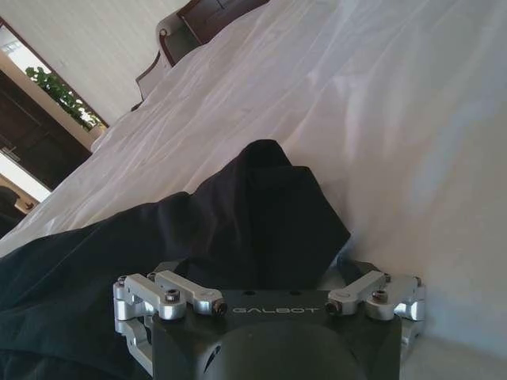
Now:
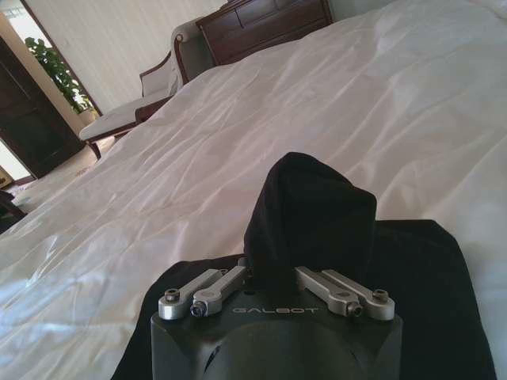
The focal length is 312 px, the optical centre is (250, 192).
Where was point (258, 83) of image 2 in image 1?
[229, 46]
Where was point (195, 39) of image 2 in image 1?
[179, 31]
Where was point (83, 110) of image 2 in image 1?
[92, 127]
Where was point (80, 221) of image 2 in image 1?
[74, 203]
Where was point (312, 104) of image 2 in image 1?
[271, 43]
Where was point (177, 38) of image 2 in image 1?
[161, 33]
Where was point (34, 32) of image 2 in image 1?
[32, 62]
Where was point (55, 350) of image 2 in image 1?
hidden
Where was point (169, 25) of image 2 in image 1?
[153, 25]
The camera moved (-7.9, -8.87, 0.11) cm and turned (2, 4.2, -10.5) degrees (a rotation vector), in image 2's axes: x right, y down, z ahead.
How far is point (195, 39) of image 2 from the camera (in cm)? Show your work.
In image 1: (179, 31)
Lens distortion: small
With the camera's turn undone = (179, 31) rotated by (-2, -4.2, 10.5) degrees = (186, 30)
Disparity in x = 186 − 195 = -9 px, too small to triangulate
Estimated depth ≈ 296.9 cm
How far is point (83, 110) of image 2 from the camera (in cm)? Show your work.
In image 1: (92, 127)
Lens distortion: small
With the camera's turn undone = (92, 127) rotated by (-2, -4.2, 10.5) degrees = (78, 105)
Disparity in x = 78 − 83 = -5 px, too small to triangulate
Estimated depth ≈ 505.8 cm
